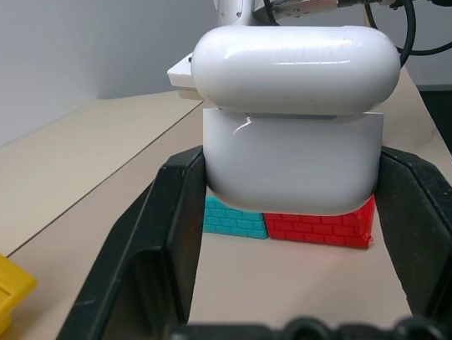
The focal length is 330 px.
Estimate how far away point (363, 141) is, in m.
0.086
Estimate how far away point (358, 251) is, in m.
0.217
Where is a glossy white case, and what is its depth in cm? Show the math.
Location: (300, 166)
Edge pixels: (206, 160), (378, 164)
Span in the image = sqrt((378 - 206)^2 + (164 - 160)^2) = 172 px
Physical span: about 4.7 cm
Depth = focal length * physical span / span in the image = 330 * 4.7 / 172 = 9.0 cm
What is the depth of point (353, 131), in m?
0.086
